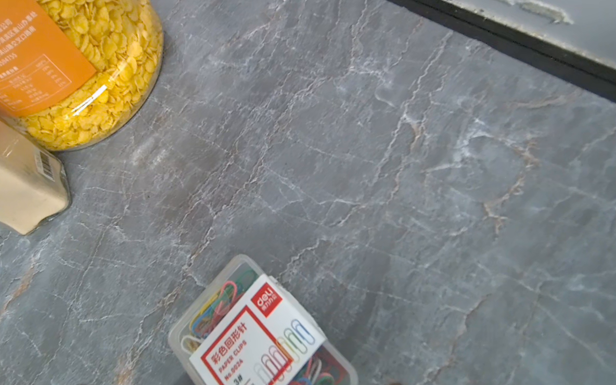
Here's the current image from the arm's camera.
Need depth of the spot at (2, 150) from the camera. 166 mm
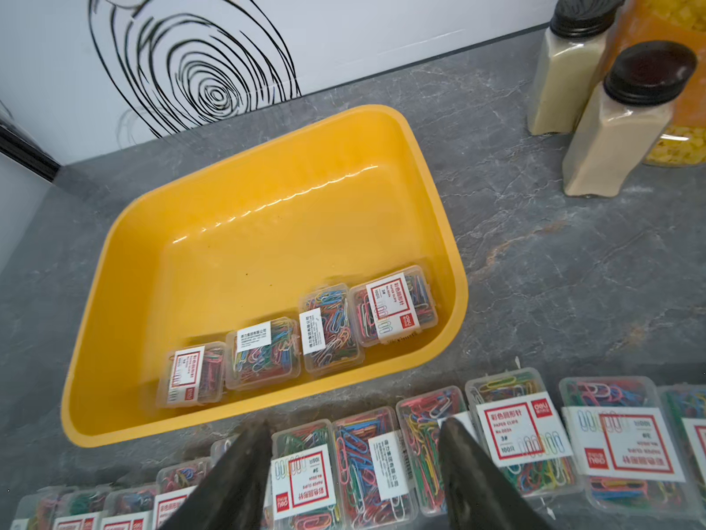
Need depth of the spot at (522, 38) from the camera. 378 mm
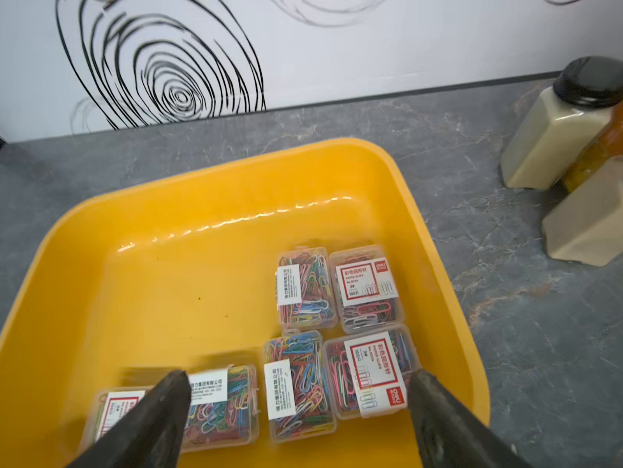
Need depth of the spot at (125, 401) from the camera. 209 mm
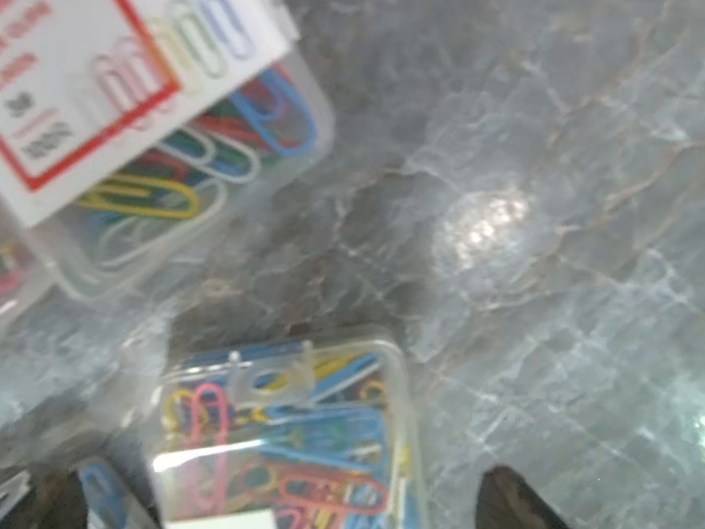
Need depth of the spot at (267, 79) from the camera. 74 mm
